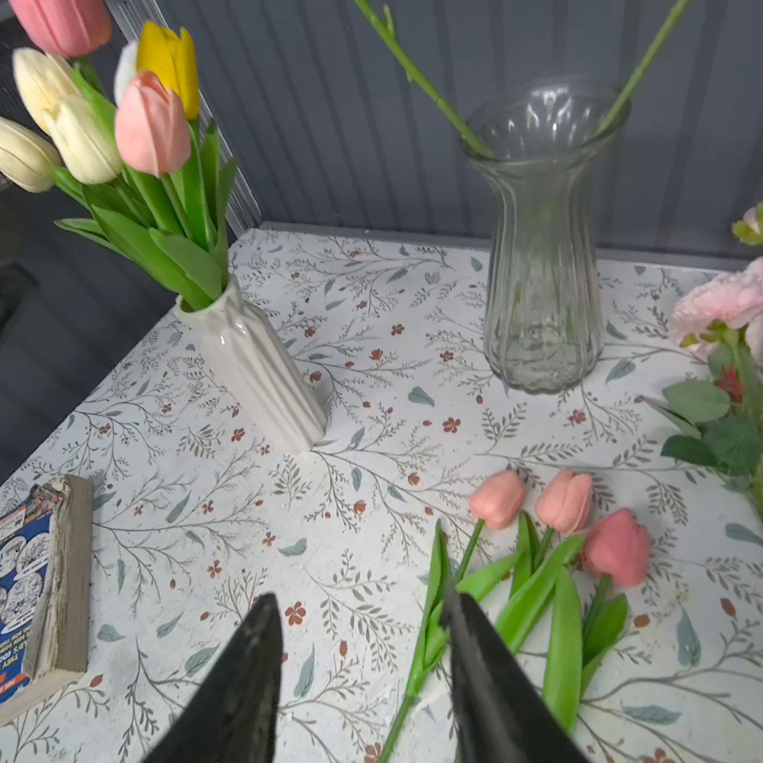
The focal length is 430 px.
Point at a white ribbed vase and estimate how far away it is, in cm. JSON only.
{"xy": [253, 369], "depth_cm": 34.9}
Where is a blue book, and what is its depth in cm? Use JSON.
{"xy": [0, 594], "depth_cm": 40.5}
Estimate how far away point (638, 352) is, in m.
0.391
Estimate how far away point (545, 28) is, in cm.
37.3
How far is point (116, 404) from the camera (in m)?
0.582
